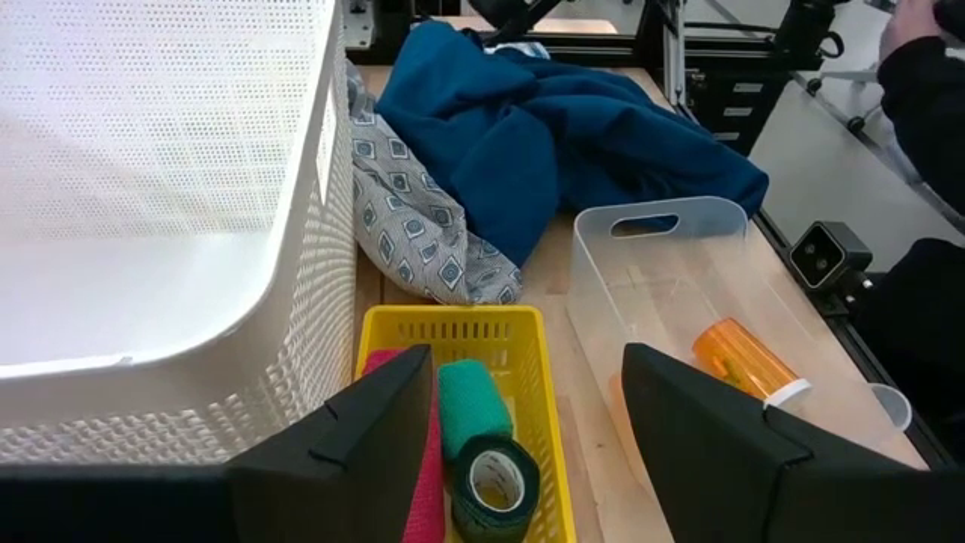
Need the left-right offset of the pink-red cylinder at (x=428, y=493) wrt the fingertips. Give it in cm. Round it.
Answer: Just about 4 centimeters to the left.
Need the left-right offset of the dark green roll at (x=486, y=451) wrt the fingertips. Give it in cm. Round it.
Answer: Just about 1 centimeter to the left.
How far up or down in the gripper frame must the TCP shift to be aligned with the dark green roll at (x=486, y=451)? Give it in cm. Round it.
Answer: That's 12 centimeters down, gripper frame.
Distance of the dark green roll at (x=486, y=451) from the lens? Give it in cm. Round it.
Answer: I'd say 26 centimeters.
How far ahead of your fingertips is the pink-red cylinder at (x=428, y=493), counting only the way the gripper faces? Give it in cm. Round it.
Answer: 10 centimeters forward.
